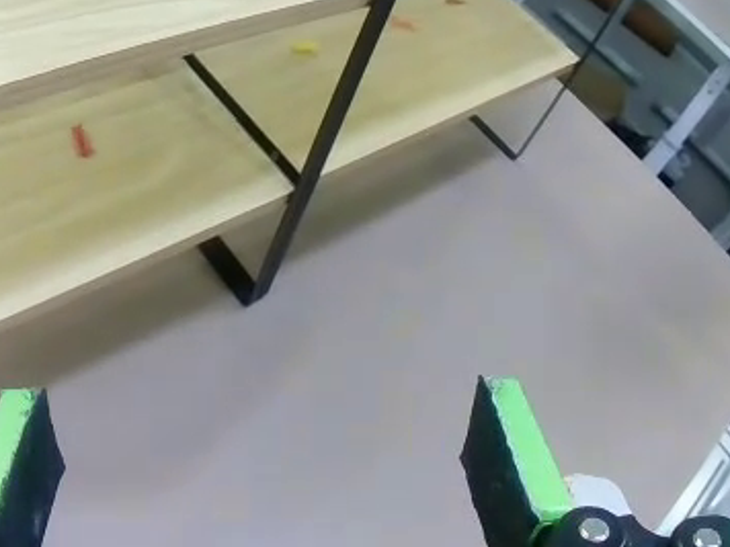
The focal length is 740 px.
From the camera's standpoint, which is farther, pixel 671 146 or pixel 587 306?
pixel 671 146

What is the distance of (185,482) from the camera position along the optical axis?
540 millimetres

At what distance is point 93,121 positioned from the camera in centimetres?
49.4

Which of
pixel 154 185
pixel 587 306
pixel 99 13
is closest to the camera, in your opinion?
pixel 99 13

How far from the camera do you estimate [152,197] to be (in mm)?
476

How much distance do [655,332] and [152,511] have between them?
0.578 m

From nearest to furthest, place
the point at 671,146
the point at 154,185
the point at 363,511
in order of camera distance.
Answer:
the point at 154,185
the point at 363,511
the point at 671,146

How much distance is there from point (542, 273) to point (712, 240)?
329mm

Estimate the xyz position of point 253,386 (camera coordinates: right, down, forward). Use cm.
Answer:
(-9.1, 9.4, 60.6)

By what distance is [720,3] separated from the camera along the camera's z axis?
1.758 m

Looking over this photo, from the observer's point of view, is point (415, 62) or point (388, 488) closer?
point (388, 488)

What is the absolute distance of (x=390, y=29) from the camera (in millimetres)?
676

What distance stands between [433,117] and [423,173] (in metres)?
0.201

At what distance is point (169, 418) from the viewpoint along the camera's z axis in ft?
1.845

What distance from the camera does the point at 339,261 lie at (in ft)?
2.332

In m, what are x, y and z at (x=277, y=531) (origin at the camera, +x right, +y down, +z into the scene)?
(-0.062, 0.199, 0.545)

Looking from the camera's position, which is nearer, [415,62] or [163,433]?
[163,433]

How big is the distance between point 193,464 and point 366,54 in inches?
12.98

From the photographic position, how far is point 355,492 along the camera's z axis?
587 mm

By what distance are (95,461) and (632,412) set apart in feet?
1.718

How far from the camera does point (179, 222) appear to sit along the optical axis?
1.554ft

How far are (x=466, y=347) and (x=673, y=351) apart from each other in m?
0.279

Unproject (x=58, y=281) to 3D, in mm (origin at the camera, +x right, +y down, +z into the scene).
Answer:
(-181, 7, 416)
